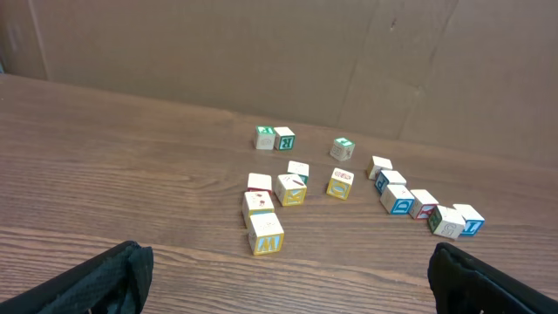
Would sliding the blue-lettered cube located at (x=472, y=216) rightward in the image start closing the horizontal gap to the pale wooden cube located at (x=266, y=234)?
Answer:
no
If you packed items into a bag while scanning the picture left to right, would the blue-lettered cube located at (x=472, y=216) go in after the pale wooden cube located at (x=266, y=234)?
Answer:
yes
